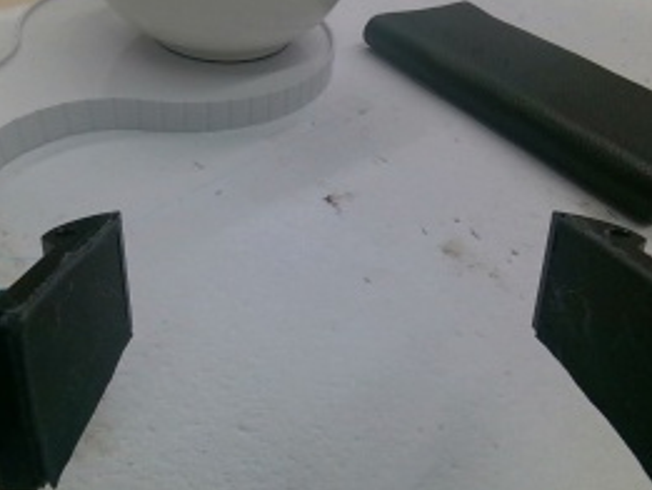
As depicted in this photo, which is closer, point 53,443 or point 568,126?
point 53,443

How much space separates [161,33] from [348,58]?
12.1 centimetres

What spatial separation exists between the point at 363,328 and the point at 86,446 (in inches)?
3.50

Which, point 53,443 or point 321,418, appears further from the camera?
point 321,418

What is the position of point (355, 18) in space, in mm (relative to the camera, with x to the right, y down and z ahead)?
(20, -156, 373)

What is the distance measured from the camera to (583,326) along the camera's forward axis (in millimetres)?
95

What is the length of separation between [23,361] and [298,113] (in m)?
0.227

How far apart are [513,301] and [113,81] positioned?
0.641 feet

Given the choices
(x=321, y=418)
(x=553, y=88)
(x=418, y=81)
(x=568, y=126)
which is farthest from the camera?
(x=418, y=81)

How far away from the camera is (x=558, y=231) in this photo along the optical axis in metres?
0.102

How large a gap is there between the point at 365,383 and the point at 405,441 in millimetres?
20

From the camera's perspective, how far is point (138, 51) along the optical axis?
0.267m

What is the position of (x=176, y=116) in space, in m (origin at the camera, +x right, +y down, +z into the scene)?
(-0.068, -0.058, 0.240)

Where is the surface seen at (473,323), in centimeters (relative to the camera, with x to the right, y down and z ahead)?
(4.9, 2.7, 18.8)

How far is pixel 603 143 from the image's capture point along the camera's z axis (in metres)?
0.249

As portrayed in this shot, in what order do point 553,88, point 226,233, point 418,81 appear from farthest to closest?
point 418,81, point 553,88, point 226,233

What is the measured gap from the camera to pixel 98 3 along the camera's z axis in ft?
0.996

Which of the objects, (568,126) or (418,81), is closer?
(568,126)

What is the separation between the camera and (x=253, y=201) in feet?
0.712

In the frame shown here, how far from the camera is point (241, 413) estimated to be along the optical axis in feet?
0.492

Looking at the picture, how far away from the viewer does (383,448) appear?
0.491ft

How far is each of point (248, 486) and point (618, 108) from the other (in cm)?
25.2

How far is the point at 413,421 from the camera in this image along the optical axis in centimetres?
15.7
